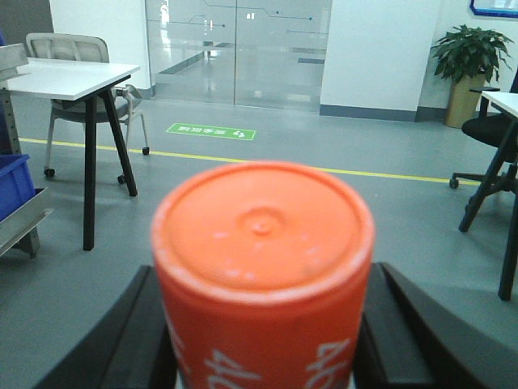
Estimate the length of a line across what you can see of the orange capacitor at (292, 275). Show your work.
Actual size ≈ 3.9 cm
Edge pixels: (158, 275), (367, 275)
Size in pixels = 367 − 158 = 209 px
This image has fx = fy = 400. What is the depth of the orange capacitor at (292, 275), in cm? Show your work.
Distance = focal length × actual size ÷ size in pixels = 400 × 3.9 ÷ 209 = 7.5 cm
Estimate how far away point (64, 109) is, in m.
2.33
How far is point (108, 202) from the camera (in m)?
2.24
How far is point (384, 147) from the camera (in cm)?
335.3
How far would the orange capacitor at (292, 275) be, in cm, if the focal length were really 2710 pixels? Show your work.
Distance = focal length × actual size ÷ size in pixels = 2710 × 3.9 ÷ 209 = 50.6 cm
